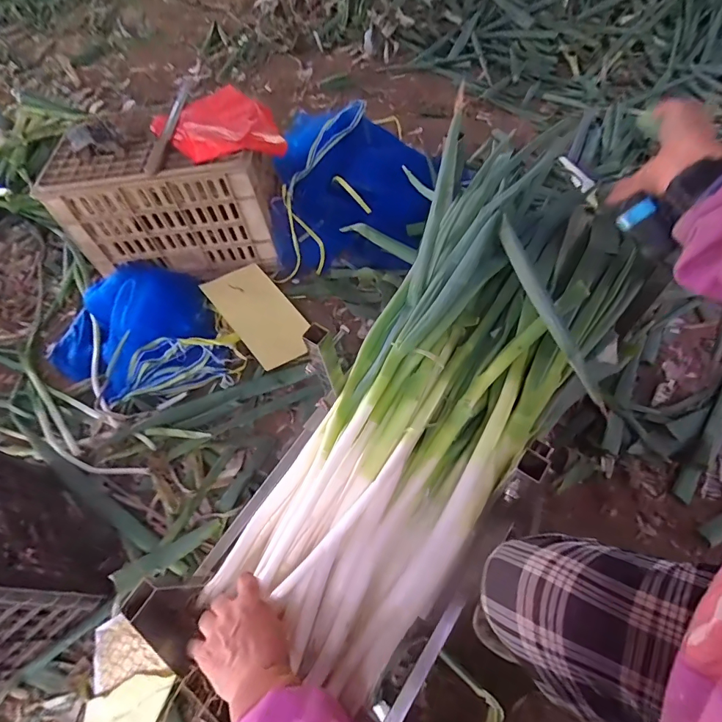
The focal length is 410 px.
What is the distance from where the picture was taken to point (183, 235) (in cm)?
101.9

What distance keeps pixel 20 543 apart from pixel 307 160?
3.405 ft

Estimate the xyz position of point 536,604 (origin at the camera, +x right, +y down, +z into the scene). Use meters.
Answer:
(0.137, 0.190, 0.314)

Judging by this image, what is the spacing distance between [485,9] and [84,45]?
1.849m

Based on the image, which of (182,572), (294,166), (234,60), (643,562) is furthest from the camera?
(234,60)

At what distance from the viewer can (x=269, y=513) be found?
58.5 centimetres

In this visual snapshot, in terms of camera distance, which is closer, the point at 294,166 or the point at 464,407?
the point at 464,407

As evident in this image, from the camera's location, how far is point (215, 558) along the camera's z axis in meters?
0.616

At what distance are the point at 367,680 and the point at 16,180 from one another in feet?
5.546

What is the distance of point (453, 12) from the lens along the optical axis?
1704mm

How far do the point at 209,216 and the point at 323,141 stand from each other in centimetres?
38.0

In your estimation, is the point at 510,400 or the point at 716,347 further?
the point at 716,347

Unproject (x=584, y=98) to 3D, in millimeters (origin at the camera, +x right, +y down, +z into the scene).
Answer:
(768, -899, 1420)

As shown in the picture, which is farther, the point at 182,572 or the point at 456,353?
the point at 182,572

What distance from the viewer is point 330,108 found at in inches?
62.32

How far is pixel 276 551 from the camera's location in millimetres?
488

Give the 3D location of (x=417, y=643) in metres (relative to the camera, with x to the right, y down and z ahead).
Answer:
(0.095, 0.473, 0.673)

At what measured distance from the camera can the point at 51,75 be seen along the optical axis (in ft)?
6.092

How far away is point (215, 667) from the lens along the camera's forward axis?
38.9 cm

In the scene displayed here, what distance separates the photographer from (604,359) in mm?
544

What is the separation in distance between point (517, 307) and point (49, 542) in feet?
2.882

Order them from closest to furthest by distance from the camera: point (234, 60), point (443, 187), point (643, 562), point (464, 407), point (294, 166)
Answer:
point (643, 562)
point (464, 407)
point (443, 187)
point (294, 166)
point (234, 60)

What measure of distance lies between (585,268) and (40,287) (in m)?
1.347
